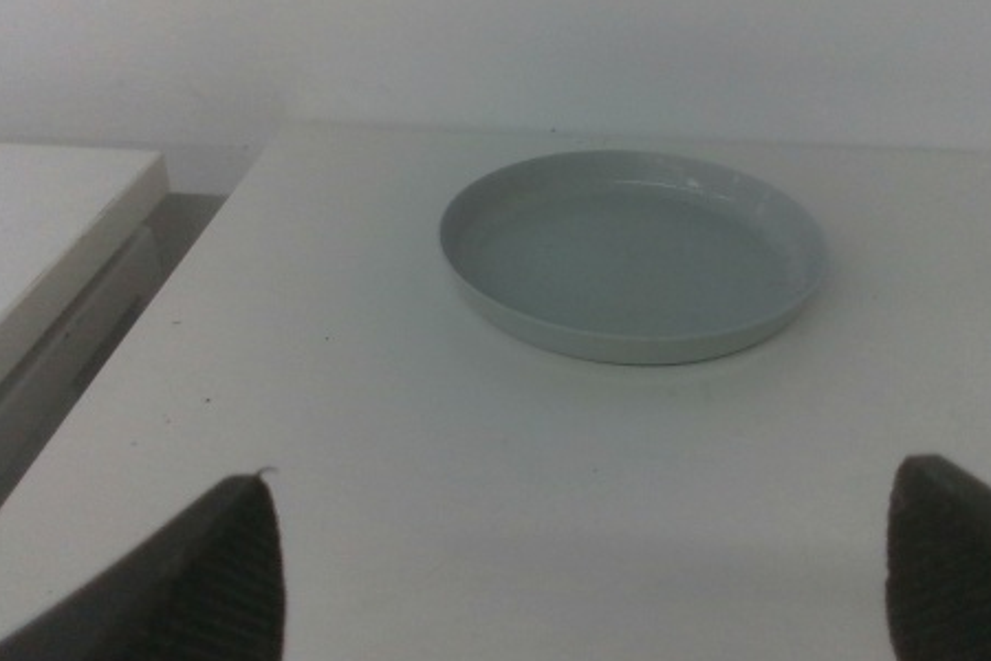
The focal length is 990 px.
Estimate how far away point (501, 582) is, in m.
0.313
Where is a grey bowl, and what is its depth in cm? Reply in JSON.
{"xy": [637, 258], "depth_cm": 48.3}
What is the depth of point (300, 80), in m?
0.608
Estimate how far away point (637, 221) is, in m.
0.514
